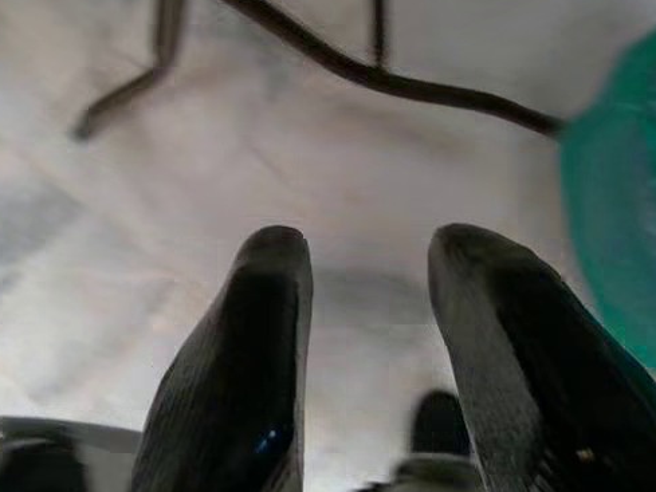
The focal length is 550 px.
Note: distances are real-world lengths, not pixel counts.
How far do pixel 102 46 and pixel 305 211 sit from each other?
16.51 inches

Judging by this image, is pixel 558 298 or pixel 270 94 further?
pixel 270 94

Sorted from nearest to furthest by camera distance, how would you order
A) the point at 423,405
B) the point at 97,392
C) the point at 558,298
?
the point at 558,298 < the point at 423,405 < the point at 97,392

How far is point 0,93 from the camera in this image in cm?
80.8

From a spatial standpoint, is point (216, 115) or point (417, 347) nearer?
point (417, 347)

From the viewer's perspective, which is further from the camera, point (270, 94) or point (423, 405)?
point (270, 94)

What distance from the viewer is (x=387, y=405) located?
64.0cm

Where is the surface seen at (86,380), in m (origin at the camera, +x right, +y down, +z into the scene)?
(-0.317, 0.175, 0.705)

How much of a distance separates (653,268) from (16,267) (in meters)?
0.774

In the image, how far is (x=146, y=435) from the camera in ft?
0.209

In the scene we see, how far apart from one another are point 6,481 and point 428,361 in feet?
1.492

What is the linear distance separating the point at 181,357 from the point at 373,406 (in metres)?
0.603

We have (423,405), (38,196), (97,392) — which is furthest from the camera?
(38,196)

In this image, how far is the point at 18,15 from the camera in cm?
81.8

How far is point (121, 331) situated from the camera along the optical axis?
70.5cm

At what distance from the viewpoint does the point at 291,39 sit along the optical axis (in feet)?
1.486

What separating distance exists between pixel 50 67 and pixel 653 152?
0.807 meters

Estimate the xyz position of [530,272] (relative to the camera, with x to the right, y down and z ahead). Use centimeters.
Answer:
(2.8, 0.4, 7.7)

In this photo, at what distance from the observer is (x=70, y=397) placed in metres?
0.707

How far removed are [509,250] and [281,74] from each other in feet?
2.285

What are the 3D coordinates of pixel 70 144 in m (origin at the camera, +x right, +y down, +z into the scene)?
(-0.383, -0.151, 0.778)

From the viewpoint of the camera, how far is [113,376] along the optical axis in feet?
2.287

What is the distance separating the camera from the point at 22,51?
2.655 feet
